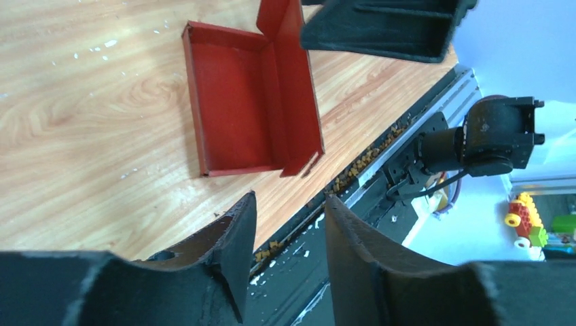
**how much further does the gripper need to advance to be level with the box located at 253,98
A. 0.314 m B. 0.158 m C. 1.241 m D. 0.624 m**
B

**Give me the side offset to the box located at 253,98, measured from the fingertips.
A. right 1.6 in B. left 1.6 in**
B

